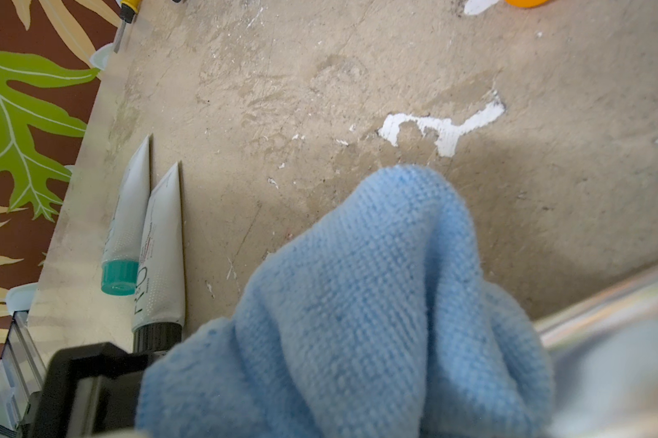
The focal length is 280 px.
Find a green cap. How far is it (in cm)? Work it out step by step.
Position in the image: (120, 270)
Opposite edges: (118, 295), (120, 260)
Apparent size = sqrt((120 - 118)^2 + (295 - 260)^2) = 35 px
True size ≈ 2.9 cm
Distance from the camera = focal length * true size / apparent size = 280 * 2.9 / 35 = 23.2 cm
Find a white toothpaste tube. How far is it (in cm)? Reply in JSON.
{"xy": [159, 311], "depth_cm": 20.0}
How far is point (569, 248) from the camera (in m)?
0.106
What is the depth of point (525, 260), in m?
0.113
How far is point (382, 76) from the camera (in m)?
0.163
